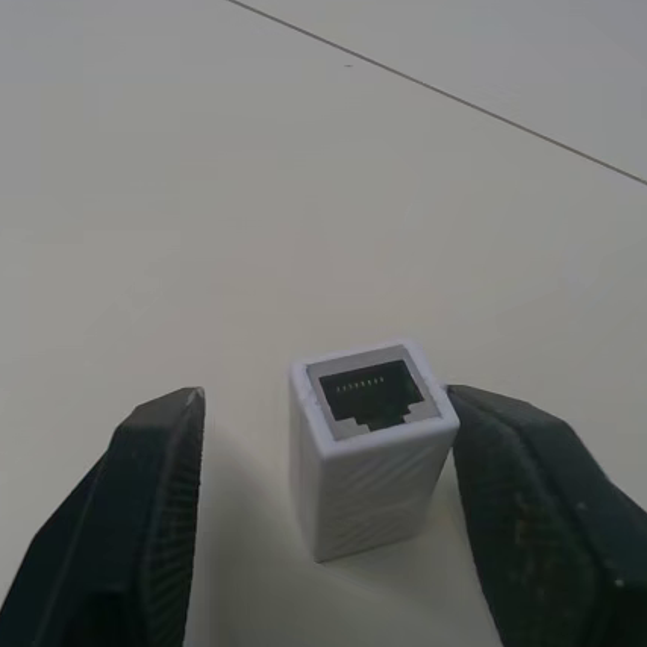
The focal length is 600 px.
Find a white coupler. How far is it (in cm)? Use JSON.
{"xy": [371, 443], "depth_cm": 7.9}
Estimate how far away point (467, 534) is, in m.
0.095
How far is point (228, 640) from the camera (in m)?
0.092
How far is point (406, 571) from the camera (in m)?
0.098
